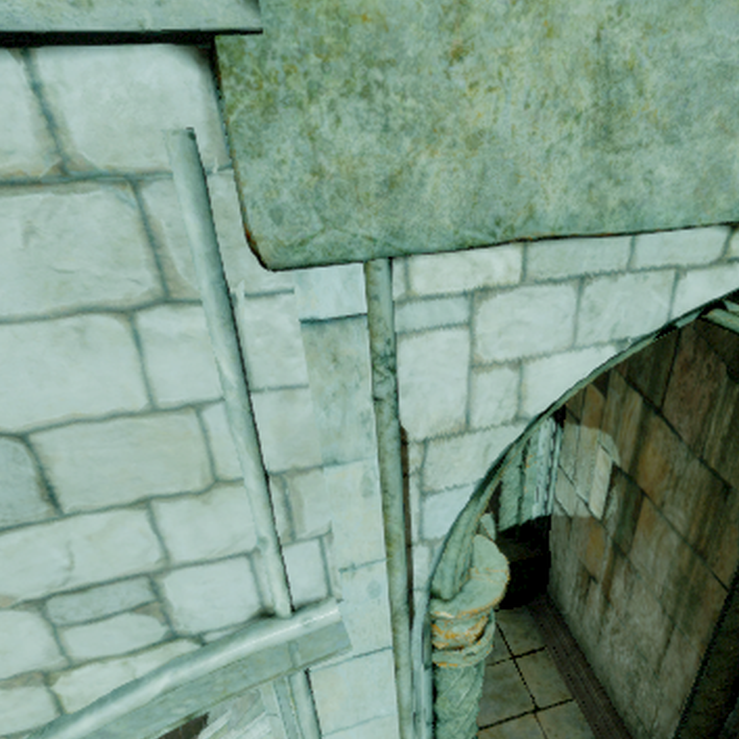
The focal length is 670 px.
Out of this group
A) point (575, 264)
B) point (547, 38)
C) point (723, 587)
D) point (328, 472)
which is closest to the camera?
point (547, 38)

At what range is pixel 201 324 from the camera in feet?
6.04

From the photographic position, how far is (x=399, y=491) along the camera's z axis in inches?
88.7

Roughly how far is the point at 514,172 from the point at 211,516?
1.36 metres

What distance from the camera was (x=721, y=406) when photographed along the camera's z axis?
482cm

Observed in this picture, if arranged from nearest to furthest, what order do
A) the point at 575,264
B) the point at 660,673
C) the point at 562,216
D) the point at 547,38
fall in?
1. the point at 547,38
2. the point at 562,216
3. the point at 575,264
4. the point at 660,673

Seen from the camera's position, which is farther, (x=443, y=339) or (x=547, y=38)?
(x=443, y=339)

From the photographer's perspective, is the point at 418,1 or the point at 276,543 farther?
the point at 276,543

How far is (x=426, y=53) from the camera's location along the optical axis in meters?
1.61

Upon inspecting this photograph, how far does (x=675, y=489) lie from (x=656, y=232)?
14.2ft

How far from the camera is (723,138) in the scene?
1.85 meters

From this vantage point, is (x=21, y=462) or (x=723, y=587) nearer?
(x=21, y=462)

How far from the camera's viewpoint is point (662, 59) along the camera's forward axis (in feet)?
5.63

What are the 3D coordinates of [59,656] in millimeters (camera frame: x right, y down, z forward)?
(-1003, 959, 2298)

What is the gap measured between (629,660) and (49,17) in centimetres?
752

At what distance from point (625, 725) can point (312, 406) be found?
7.28m

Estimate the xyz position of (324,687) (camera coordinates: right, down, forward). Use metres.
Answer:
(-0.18, 1.34, 2.73)

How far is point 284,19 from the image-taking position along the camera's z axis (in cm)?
153

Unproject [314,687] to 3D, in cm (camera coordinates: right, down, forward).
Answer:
(-22, 133, 271)

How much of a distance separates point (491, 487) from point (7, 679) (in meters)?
1.82

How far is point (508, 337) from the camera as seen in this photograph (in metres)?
2.08

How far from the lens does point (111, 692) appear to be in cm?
243

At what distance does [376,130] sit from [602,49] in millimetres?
600
